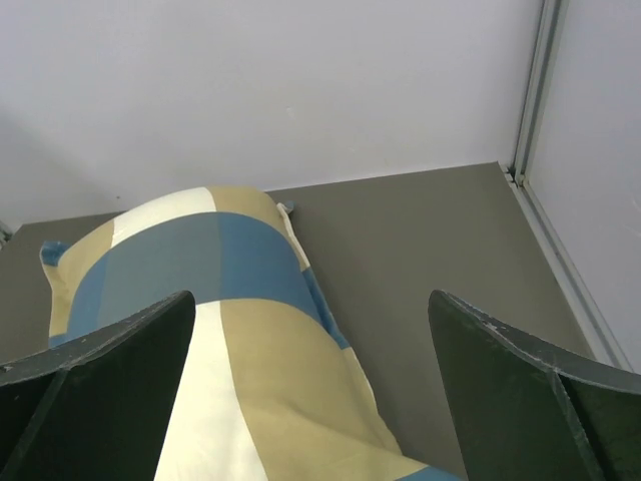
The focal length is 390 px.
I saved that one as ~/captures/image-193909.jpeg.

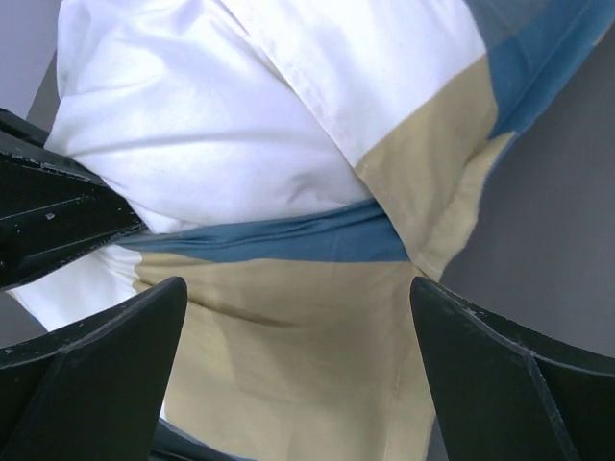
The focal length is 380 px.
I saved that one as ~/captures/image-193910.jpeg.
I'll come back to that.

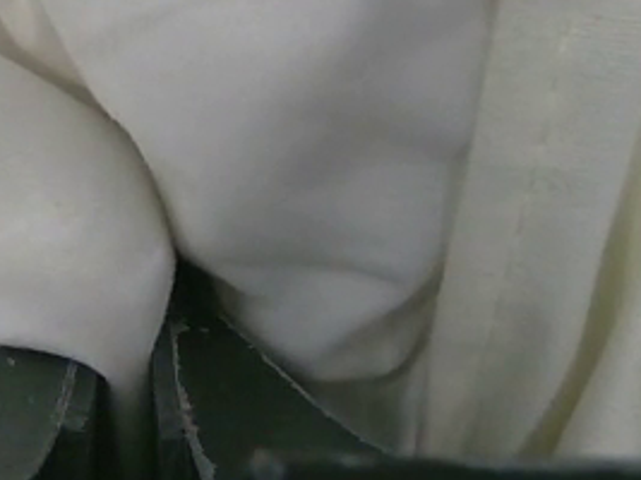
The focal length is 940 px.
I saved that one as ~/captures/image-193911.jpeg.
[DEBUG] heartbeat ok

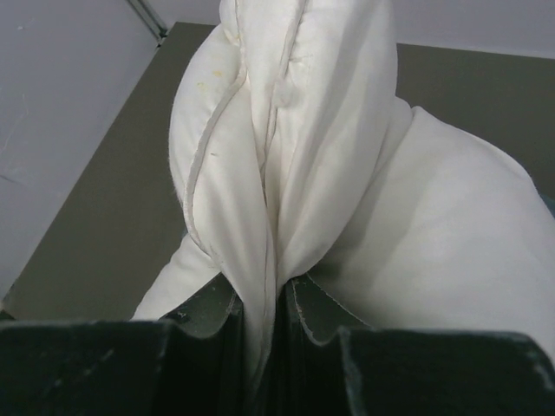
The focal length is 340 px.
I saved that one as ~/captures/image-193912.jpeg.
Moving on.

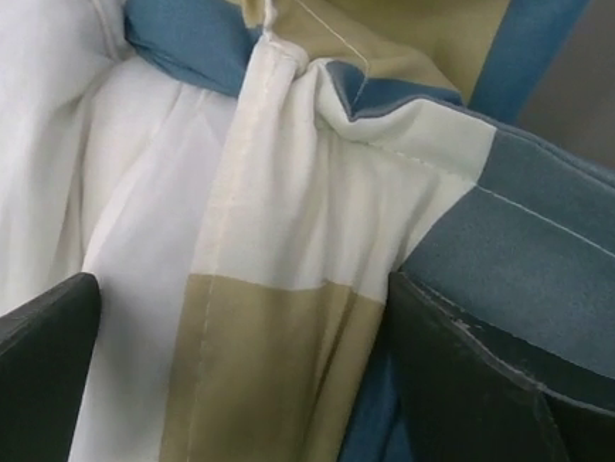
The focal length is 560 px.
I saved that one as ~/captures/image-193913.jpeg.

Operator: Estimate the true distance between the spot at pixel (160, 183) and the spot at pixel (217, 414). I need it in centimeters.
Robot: 6.0
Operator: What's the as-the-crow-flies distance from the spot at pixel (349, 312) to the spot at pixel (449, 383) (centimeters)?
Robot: 4.2
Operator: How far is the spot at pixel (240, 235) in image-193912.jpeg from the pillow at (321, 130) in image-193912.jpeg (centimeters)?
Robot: 4.4
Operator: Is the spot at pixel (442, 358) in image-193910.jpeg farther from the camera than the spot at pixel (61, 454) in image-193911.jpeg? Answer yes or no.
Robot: Yes
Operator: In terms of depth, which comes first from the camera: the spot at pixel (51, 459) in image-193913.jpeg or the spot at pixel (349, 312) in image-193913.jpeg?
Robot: spot at pixel (51, 459) in image-193913.jpeg
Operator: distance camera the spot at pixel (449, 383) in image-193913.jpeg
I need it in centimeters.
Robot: 10.4
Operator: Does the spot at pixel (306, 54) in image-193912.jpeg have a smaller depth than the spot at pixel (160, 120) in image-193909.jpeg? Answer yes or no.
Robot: Yes
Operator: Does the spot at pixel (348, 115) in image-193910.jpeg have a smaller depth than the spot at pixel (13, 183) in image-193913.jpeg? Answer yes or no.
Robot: No
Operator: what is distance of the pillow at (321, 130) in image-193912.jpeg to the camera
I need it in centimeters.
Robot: 11.3
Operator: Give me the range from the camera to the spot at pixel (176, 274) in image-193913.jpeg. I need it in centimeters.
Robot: 14.0
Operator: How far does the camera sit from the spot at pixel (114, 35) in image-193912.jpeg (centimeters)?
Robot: 75.2
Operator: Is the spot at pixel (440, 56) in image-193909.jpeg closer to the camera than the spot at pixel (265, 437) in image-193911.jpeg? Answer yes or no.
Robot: No
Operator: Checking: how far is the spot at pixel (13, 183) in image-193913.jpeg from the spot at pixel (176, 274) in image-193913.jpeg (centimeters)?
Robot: 5.0
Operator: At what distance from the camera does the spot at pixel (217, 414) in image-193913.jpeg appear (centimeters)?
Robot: 13.4
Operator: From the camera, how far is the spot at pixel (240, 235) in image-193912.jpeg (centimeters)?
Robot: 10.0
